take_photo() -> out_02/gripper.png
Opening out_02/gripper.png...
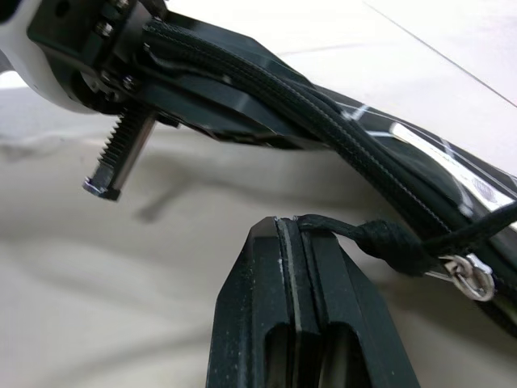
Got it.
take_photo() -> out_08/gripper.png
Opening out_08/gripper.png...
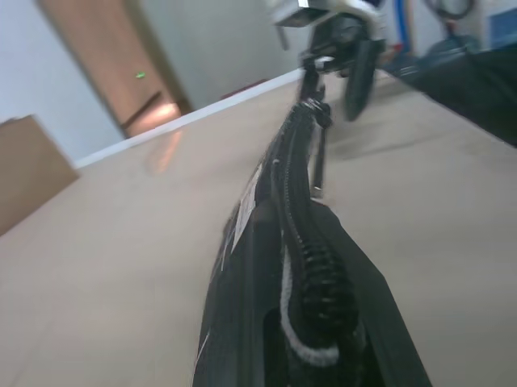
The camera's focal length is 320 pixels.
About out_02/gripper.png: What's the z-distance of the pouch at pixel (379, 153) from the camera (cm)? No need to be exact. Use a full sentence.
The estimated depth of the pouch at pixel (379, 153) from the camera is 9 cm.
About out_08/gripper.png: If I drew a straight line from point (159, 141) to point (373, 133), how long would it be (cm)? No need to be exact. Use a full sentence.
Point (159, 141) and point (373, 133) sit about 44 cm from each other.
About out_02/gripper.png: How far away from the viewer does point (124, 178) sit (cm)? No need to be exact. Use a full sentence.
Looking through the camera, point (124, 178) is about 13 cm away.
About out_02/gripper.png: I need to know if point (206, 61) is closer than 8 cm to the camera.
no
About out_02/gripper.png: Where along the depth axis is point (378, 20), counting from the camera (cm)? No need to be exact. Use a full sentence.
The depth of point (378, 20) is 33 cm.
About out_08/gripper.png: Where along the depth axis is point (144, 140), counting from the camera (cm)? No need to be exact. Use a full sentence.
Point (144, 140) lies at roughly 68 cm from the camera.
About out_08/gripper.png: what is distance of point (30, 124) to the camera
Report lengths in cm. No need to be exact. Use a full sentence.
In camera coordinates, point (30, 124) has a depth of 62 cm.
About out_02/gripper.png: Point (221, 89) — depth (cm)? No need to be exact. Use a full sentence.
From the look of it, point (221, 89) is 10 cm from the camera.
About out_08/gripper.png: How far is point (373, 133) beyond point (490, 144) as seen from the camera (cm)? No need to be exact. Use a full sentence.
Subtracting the depth of point (490, 144) from that of point (373, 133) gives 7 cm.
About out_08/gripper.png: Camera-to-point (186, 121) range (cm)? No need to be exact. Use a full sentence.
Point (186, 121) is at a depth of 68 cm.
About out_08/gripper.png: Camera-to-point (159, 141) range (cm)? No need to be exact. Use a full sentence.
Point (159, 141) lies at roughly 63 cm from the camera.
